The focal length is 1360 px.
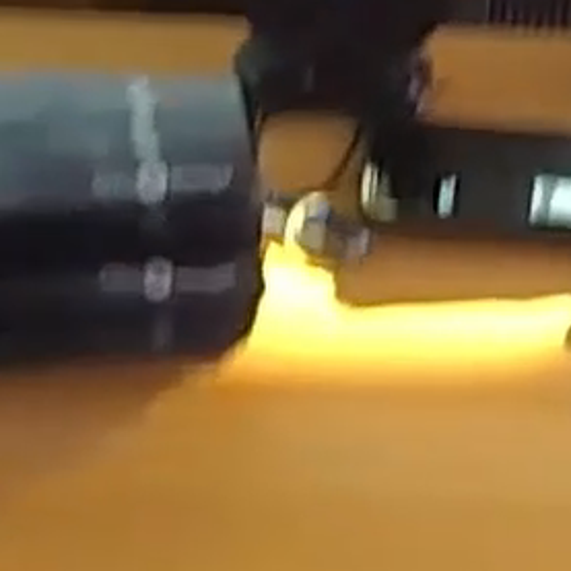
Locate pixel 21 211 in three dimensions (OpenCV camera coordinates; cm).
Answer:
(-11.0, -3.1, 57.7)

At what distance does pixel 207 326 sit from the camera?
0.636 meters

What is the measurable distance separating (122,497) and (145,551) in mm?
26

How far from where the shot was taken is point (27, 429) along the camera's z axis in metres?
0.611

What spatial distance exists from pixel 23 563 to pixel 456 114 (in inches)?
12.98

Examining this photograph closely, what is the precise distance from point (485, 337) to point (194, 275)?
147mm

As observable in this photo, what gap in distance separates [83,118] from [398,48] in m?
0.212

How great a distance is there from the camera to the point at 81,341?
0.622 m

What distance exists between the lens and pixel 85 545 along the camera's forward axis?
23.39 inches

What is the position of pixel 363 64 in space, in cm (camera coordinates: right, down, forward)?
(4.1, -11.6, 71.6)

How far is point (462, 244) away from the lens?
0.680m

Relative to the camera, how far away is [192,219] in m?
0.582

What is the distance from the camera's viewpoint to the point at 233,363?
63.5cm

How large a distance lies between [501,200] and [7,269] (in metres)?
0.255

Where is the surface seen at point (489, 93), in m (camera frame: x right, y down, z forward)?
(0.114, -0.107, 0.752)

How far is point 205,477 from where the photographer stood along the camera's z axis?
0.613 m

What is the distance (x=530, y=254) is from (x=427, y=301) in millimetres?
60

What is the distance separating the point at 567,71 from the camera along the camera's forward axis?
0.768m
